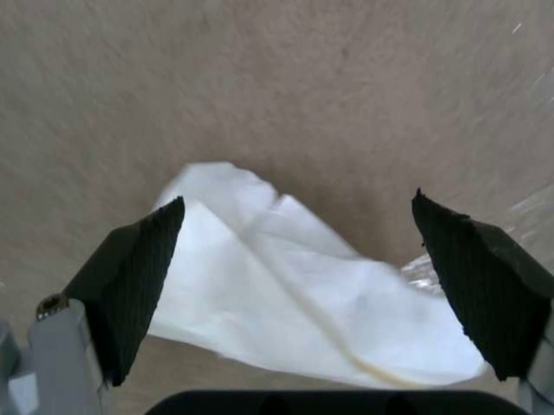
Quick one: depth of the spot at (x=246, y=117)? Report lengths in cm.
26.4 cm

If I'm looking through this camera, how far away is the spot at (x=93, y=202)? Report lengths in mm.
257 mm

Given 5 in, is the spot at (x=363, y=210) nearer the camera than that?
nope

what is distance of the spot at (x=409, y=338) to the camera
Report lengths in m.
0.205 m

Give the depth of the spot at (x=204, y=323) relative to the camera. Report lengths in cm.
20.7 cm

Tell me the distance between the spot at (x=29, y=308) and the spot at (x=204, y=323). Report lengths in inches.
6.7 in

